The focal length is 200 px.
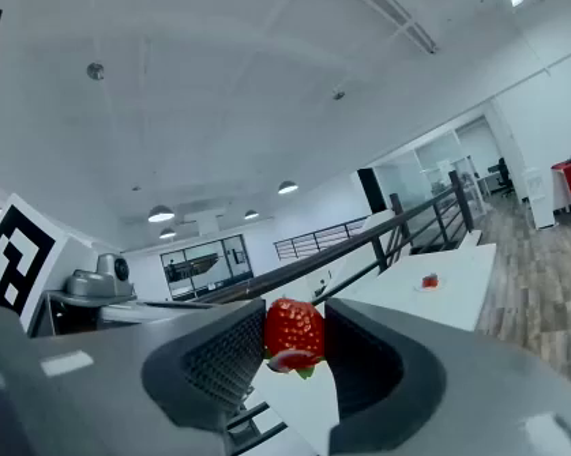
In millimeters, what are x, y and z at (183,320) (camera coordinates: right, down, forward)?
(-45, 41, 84)

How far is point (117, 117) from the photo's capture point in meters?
2.47

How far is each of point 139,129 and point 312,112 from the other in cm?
349.2

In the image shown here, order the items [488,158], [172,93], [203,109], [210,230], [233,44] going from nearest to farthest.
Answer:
[233,44] → [172,93] → [203,109] → [488,158] → [210,230]

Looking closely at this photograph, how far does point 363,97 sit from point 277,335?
17.132 feet

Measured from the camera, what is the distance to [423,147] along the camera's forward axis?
4.78m

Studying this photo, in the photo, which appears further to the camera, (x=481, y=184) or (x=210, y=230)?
(x=210, y=230)

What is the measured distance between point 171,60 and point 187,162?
2.55m

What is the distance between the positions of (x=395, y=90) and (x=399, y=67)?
1.678 feet

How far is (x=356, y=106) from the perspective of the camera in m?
4.16

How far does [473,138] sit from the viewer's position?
12.441 ft

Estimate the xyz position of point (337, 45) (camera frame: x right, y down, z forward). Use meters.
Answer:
(0.793, -2.866, 2.418)

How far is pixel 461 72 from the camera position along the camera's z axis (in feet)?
7.18

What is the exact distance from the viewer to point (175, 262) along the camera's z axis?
6.22 metres

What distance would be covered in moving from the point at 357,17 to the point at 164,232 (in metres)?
7.18

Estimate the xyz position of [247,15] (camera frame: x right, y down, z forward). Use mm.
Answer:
(-518, -2539, 1695)

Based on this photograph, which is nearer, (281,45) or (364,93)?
(281,45)

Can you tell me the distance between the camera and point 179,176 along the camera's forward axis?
4735mm

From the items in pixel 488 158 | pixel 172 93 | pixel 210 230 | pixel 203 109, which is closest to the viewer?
pixel 172 93

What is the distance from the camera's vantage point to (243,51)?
2.21 meters

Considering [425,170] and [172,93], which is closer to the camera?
[172,93]

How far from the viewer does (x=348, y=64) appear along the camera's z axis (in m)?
2.87

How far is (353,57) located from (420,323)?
13.602 ft
